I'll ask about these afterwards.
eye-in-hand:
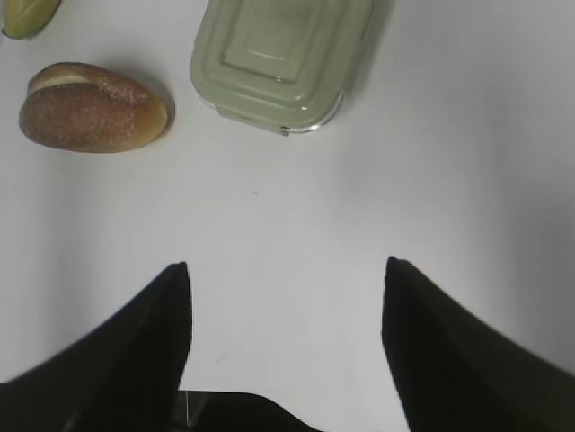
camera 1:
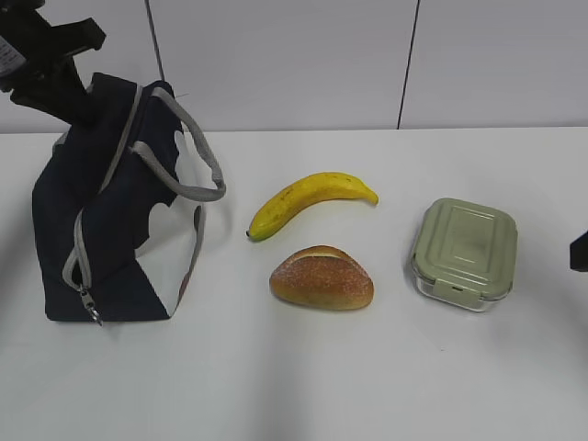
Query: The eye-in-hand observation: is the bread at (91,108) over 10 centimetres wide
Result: Nope.
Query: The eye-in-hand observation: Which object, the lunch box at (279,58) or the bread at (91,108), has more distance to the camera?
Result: bread
